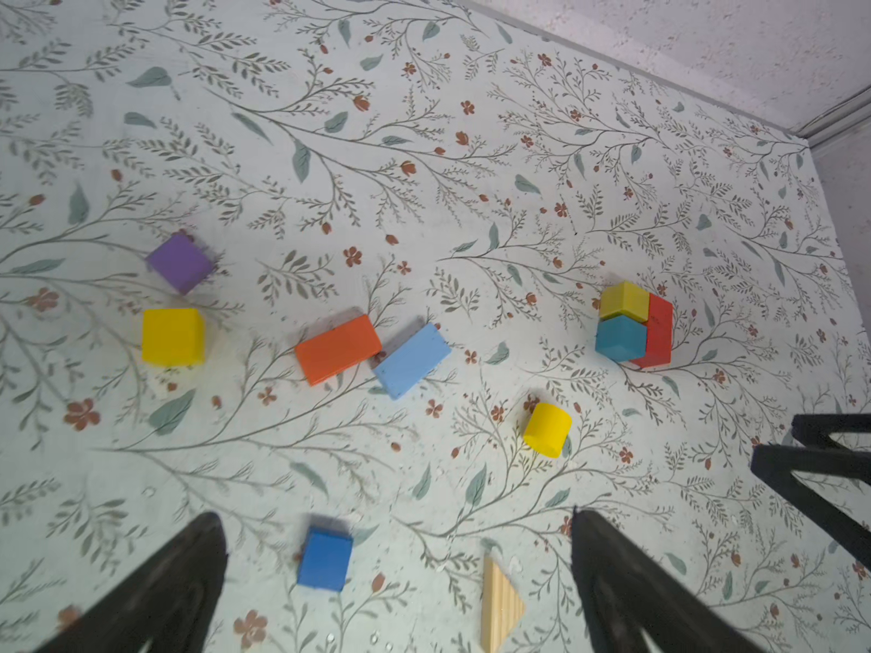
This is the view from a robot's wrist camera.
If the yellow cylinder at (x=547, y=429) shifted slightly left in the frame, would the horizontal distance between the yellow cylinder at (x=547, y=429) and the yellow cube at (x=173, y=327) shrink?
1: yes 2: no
1

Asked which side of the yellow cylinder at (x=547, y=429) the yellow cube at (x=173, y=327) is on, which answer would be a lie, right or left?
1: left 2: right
2

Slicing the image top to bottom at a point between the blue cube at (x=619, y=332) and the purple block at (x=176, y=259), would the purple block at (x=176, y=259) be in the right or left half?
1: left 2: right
1

